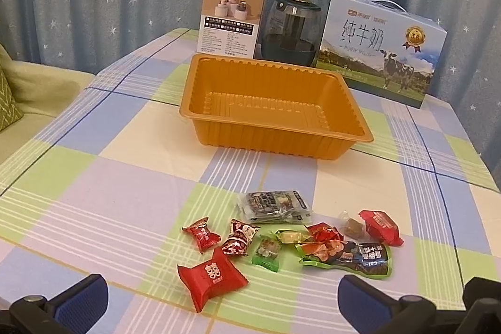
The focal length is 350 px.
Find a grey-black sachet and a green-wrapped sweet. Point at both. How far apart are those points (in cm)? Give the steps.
Grey-black sachet: at (275, 206), depth ≈ 40.4 cm
Green-wrapped sweet: at (267, 252), depth ≈ 36.2 cm
Difference across the image ≈ 4.9 cm
Depth difference = 40.4 - 36.2 = 4.2 cm
Total distance = √(difference across the image² + depth difference²) = √(4.9² + 4.2²) = 6.5 cm
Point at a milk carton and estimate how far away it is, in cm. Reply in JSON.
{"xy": [381, 52], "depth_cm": 68.3}
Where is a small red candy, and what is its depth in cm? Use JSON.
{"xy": [202, 234], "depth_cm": 36.7}
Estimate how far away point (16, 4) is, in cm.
103.0
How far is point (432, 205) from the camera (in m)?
0.48
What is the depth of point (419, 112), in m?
0.72
